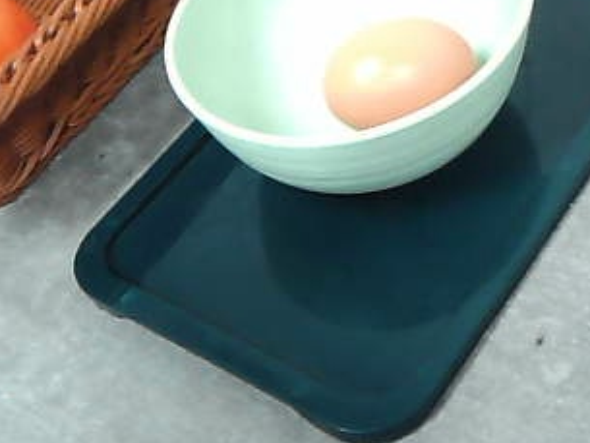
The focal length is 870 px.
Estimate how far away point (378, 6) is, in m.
0.361
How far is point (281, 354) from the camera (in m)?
0.306
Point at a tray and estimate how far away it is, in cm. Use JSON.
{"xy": [387, 312], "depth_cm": 30.7}
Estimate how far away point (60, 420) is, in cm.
31.4
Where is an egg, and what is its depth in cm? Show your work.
Pixel: (397, 72)
Edge pixels: (327, 101), (458, 36)
Span in the image = sqrt((458 - 327)^2 + (101 - 36)^2) = 146 px
Physical span ≈ 5.4 cm
Distance from the camera = focal length * physical span / span in the image = 870 * 5.4 / 146 = 32.2 cm
